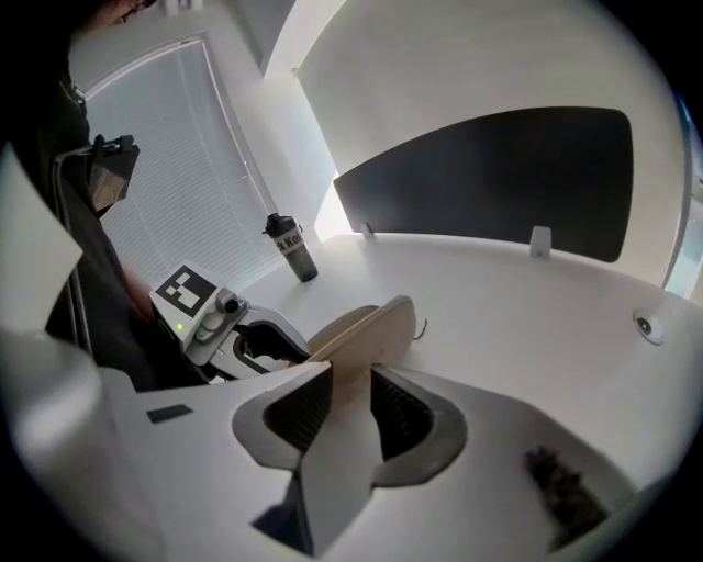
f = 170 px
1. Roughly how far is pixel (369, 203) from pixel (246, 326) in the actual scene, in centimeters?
50.5 cm
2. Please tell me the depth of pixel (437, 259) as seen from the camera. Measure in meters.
0.336 m
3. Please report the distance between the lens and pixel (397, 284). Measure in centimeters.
32.1 cm
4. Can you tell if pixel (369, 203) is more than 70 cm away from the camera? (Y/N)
N
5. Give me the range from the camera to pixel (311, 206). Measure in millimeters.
829 mm
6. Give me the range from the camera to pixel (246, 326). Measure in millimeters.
179 mm
